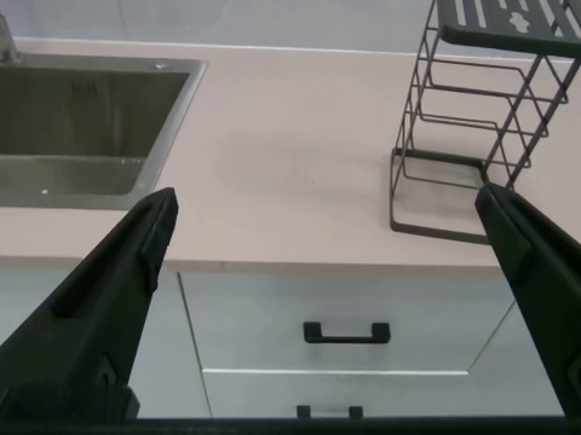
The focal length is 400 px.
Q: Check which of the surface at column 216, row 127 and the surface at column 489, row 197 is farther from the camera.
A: the surface at column 216, row 127
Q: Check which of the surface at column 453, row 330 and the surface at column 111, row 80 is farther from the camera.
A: the surface at column 111, row 80
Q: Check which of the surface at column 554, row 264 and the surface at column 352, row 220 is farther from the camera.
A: the surface at column 352, row 220
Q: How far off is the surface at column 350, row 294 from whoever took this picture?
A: 40.7 centimetres
